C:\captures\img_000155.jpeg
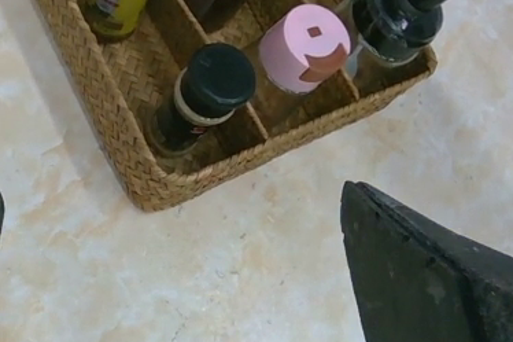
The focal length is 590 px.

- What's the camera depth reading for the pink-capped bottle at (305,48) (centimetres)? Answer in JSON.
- {"value_cm": 36.0}
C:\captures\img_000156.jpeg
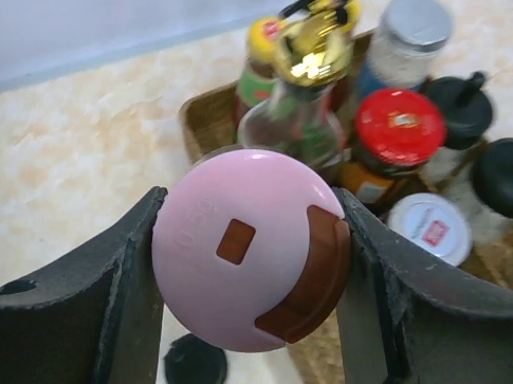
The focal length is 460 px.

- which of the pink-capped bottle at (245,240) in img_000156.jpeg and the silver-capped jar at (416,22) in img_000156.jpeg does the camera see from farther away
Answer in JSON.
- {"value": "silver-capped jar"}
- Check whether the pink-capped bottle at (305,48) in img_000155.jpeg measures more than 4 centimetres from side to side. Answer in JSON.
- {"value": true}
